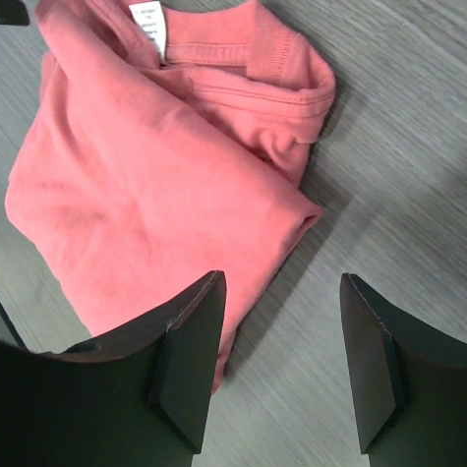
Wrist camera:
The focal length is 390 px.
Q1. Which way should I jog the tool to line it up with the cloth near (155,174), left or right?
A1. left

Q2. How far ahead of the fingertips is the cloth near (155,174), measured along the gripper's pointing direction? Use cm.
A2. 7.8cm

